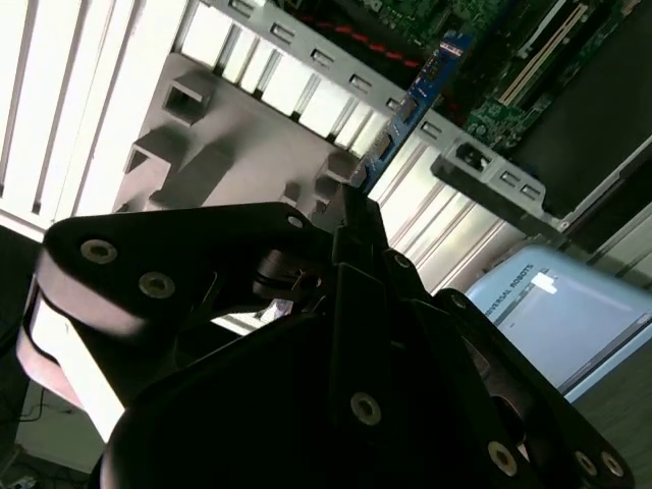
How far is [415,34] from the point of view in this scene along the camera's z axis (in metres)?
0.327

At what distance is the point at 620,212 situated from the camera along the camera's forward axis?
0.751 ft

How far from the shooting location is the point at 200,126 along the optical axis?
0.382 m

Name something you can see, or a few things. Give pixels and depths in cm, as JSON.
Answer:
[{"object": "stick", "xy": [413, 103], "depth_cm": 15.6}, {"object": "plate", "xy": [235, 153], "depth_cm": 39.4}]

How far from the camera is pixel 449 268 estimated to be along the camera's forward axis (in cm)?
45.7

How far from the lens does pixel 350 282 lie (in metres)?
0.097

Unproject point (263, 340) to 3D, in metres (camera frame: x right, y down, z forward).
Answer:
(-0.012, 0.019, 0.079)

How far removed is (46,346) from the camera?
0.081 m

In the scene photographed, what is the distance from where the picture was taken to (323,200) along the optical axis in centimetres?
37.4

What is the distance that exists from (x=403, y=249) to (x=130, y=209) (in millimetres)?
300

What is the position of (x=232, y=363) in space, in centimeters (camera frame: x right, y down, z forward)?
(-1.6, 2.1, 7.1)

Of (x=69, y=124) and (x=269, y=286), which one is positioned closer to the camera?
(x=269, y=286)

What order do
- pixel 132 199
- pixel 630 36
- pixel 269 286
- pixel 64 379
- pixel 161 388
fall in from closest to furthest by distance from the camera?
pixel 161 388 < pixel 64 379 < pixel 269 286 < pixel 630 36 < pixel 132 199

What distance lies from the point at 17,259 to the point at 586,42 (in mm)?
1806

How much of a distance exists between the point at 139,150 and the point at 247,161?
0.320 feet

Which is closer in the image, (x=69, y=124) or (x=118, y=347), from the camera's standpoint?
(x=118, y=347)

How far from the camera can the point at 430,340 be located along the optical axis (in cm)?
9.1

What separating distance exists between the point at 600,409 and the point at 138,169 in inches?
91.11
